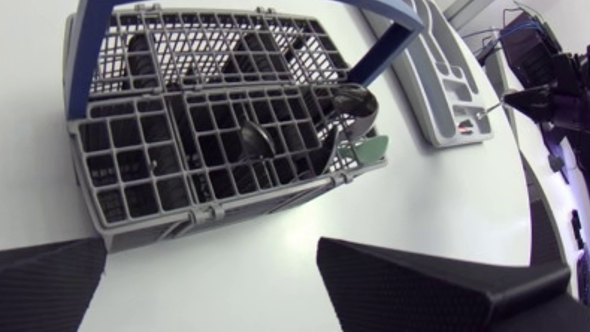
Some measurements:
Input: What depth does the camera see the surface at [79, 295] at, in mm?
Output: 75
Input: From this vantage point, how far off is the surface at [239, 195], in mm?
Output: 189
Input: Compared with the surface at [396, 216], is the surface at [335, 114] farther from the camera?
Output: no
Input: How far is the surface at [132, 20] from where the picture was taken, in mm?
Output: 200
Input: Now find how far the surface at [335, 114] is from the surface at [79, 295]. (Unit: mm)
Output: 217
